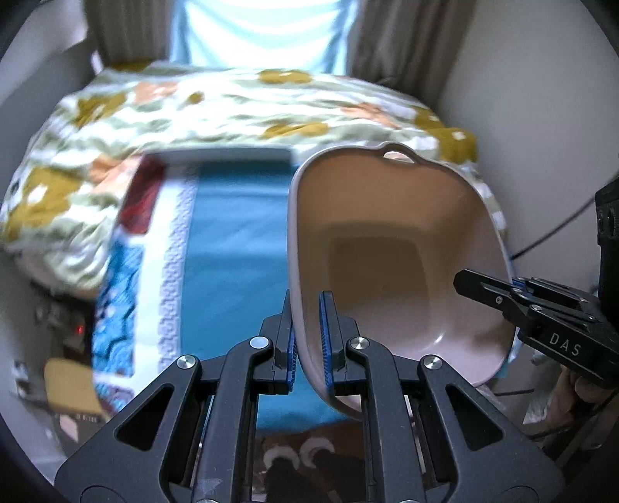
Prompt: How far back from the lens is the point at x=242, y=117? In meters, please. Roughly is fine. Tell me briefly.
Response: Estimated at 0.75 m.

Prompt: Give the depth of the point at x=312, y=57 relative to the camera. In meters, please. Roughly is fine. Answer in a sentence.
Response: The camera is 1.17 m from the point at x=312, y=57.

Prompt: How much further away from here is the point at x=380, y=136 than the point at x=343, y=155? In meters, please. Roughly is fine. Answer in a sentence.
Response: My estimate is 0.63 m.

